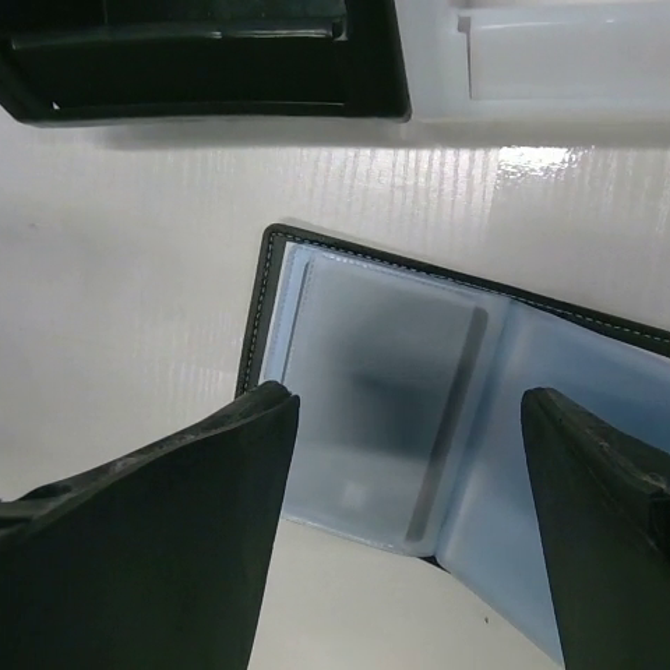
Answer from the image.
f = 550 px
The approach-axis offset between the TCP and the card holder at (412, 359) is 0.026 metres.
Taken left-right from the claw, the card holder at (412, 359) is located 0.001 metres right.
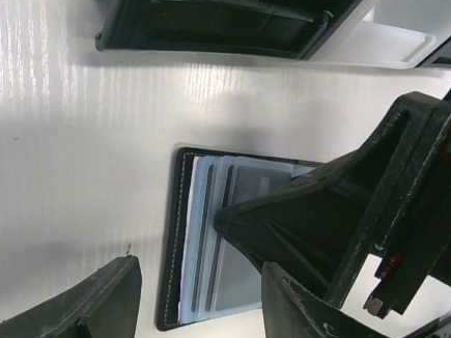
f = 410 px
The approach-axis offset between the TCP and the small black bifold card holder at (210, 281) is 0.042 metres.
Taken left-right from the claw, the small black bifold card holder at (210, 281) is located 0.003 metres right.
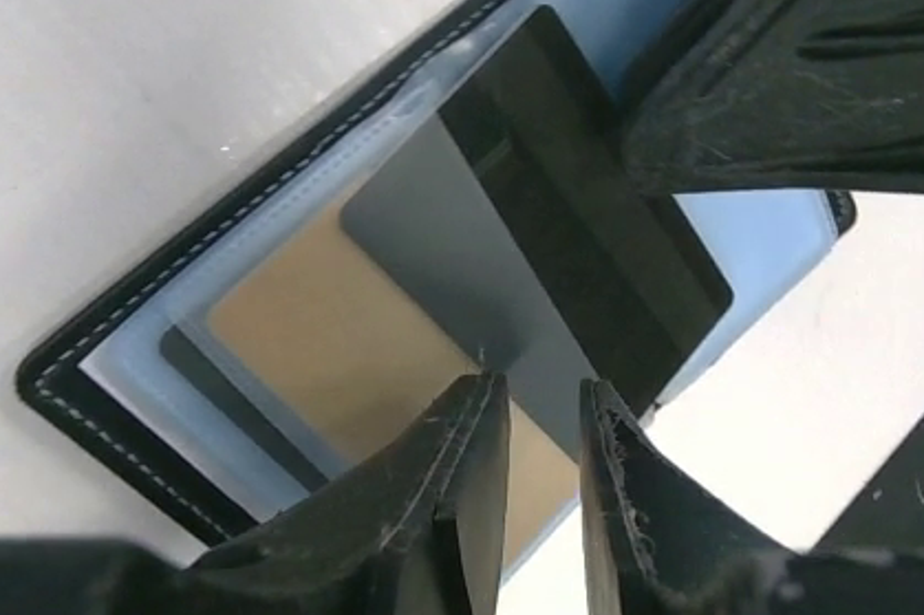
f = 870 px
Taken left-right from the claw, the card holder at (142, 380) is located 0.061 metres left.
